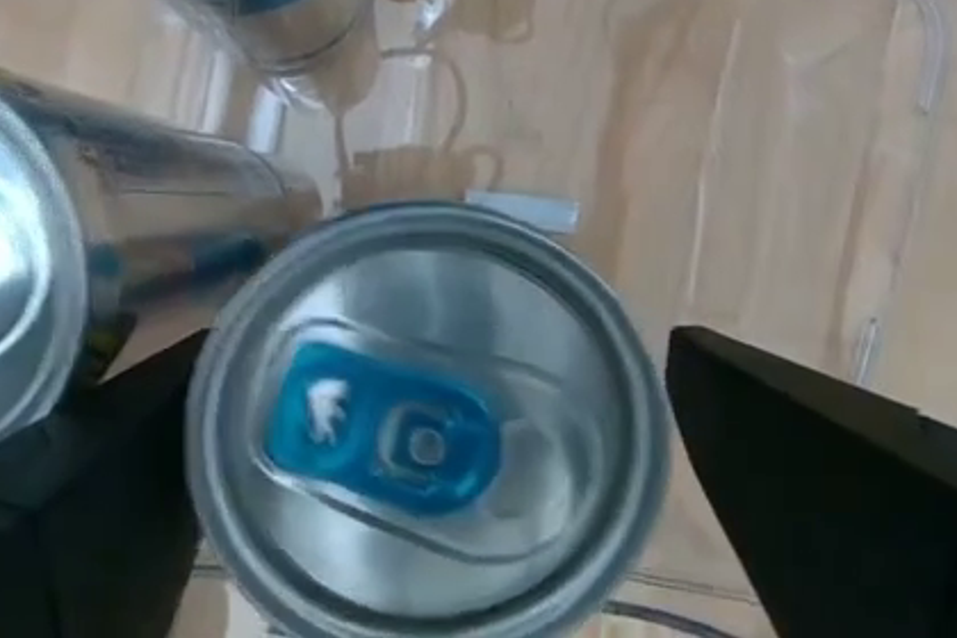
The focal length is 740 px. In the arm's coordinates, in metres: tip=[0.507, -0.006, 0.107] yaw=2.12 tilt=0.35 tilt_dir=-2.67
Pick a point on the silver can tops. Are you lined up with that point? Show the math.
Silver can tops: pixel (424, 424)
Where the gripper would land: (457, 365)
Offset right in the picture ≈ -0.008 m
Offset up in the picture ≈ -0.001 m
Picture right, in the arm's axes = (cos(yaw), sin(yaw)) = (cos(2.12), sin(2.12)) = (-0.522, 0.853)
Picture up, in the arm's axes = (-sin(yaw), cos(yaw)) = (-0.853, -0.522)
Move = offset right * picture right + offset up * picture up = -0.008 * (-0.522, 0.853) + (-0.001) * (-0.853, -0.522) = (0.005, -0.006) m
New position = tip + move = (0.507, -0.006) + (0.005, -0.006) = (0.512, -0.012) m
Distance to move = sqrt(0.005^2 + (-0.006)^2) = 0.008 m
Lined up (within 0.02 m)? 0.008 < 0.02, so yes
